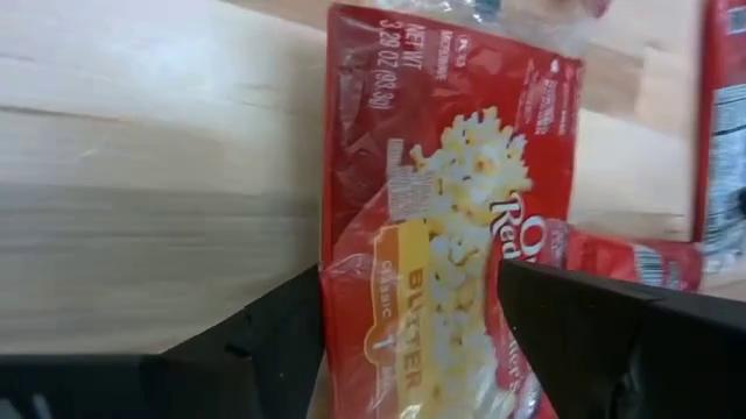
Input: the flat red popcorn packet seen at <449, 221> less than 0.4 inches from the end effector fingertips
(Y/N)
Output: N.
